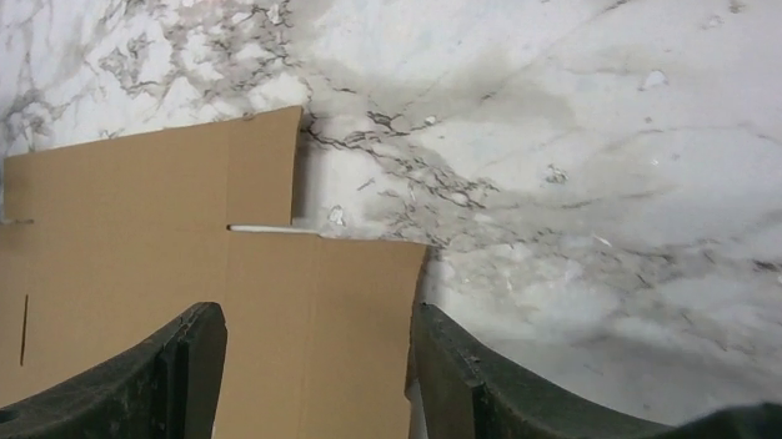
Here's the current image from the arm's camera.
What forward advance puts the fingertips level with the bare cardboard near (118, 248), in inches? 6.1 in from the fingertips.
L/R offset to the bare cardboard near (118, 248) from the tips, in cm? Approximately 14.4 cm left.
